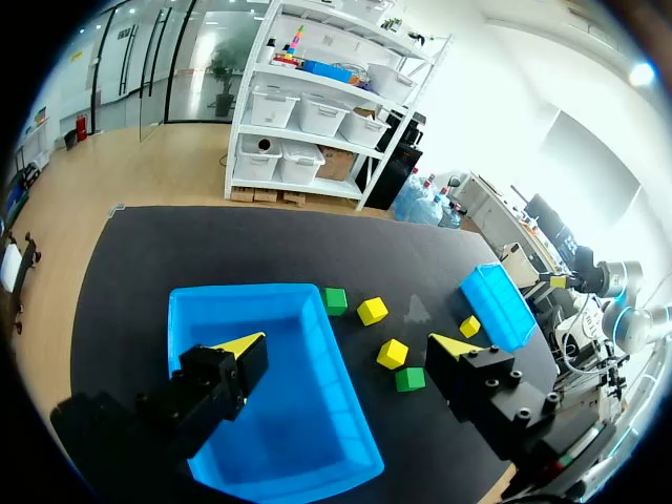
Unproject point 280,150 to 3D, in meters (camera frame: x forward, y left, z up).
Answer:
(1.335, 0.444, 0.719)

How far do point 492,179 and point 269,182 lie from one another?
10.810 feet

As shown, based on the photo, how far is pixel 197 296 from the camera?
19.0 cm

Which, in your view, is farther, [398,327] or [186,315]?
[398,327]

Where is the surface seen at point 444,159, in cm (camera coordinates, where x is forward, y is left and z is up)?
(246.3, -127.4, 126.2)

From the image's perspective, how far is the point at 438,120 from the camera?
80.95 inches

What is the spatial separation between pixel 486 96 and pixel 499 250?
2099 millimetres

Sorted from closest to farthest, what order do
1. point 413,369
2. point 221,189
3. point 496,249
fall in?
point 413,369 < point 221,189 < point 496,249

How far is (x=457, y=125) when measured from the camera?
213.6 cm

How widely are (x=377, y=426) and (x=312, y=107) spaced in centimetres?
145.5

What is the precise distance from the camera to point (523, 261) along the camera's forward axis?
59.07 inches

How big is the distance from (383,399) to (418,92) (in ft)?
5.515

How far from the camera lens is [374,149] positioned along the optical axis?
1.473 metres

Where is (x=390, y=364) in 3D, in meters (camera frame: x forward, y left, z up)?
(0.284, -0.062, -0.154)

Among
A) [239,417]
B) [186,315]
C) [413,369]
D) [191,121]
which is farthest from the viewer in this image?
[191,121]

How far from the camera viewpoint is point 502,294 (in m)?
0.515

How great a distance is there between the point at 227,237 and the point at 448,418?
0.474 meters

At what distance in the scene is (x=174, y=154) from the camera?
4.730 feet

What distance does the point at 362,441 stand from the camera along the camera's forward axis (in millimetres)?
161

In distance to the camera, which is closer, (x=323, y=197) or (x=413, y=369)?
(x=413, y=369)

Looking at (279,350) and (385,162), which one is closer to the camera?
(279,350)

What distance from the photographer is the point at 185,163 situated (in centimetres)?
143.0

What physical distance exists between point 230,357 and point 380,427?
0.851ft
